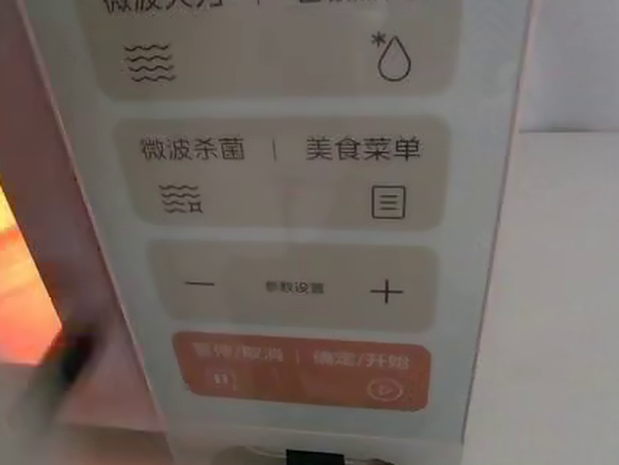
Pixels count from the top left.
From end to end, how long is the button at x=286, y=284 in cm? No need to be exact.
around 6 cm
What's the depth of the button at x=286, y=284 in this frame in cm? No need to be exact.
around 12 cm
